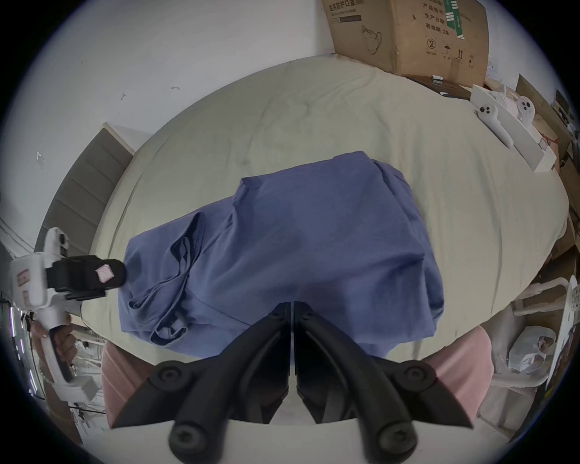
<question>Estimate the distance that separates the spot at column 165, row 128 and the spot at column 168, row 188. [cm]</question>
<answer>Straight line: 74.2 centimetres.</answer>
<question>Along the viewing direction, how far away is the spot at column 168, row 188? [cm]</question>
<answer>I'd say 31.2 centimetres.</answer>
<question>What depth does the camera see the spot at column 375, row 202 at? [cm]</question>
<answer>Somewhere near 13.0 centimetres.</answer>
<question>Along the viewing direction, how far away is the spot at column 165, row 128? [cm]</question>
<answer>Maybe 68.8 centimetres.</answer>
